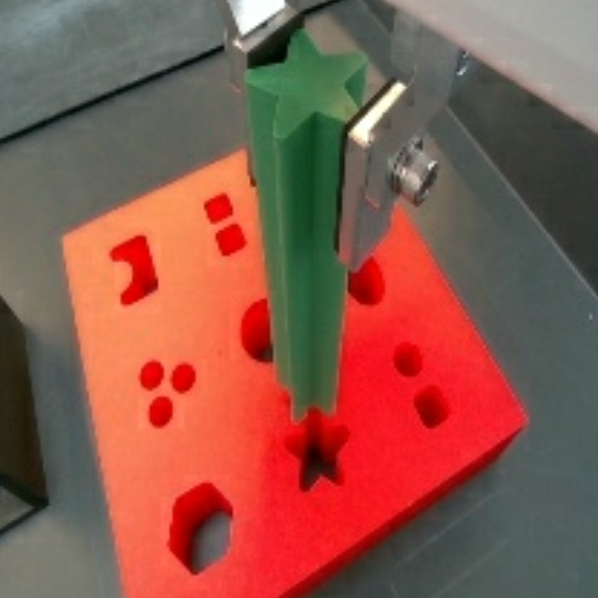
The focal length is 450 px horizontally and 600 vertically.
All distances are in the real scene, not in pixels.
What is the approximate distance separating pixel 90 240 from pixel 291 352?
204mm

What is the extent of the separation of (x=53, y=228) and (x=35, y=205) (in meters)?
0.03

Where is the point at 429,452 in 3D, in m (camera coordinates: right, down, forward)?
(0.073, 0.065, 0.253)

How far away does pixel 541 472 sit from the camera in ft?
0.97

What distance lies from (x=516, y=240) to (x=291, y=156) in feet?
1.02

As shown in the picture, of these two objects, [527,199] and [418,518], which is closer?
[418,518]

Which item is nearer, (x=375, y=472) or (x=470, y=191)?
(x=375, y=472)

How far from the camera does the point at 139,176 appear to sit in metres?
0.41

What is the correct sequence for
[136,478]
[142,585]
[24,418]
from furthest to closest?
[24,418] → [136,478] → [142,585]

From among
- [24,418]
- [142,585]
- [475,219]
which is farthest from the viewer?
[475,219]

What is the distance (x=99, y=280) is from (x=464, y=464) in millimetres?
247

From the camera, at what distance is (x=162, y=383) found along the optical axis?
0.27 meters

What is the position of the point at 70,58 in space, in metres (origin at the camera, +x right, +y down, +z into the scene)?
(-0.229, -0.181, 0.440)

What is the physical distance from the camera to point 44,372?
331 mm

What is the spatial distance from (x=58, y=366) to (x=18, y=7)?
281mm

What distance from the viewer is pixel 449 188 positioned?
1.298 ft

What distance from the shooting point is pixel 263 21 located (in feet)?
0.42

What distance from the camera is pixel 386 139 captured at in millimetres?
107

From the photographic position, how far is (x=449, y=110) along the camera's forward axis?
0.43 metres

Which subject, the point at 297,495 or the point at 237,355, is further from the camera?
the point at 237,355

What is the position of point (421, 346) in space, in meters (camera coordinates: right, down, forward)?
(0.075, 0.022, 0.279)

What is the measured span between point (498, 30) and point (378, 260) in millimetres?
239

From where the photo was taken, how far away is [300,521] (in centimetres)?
23.9
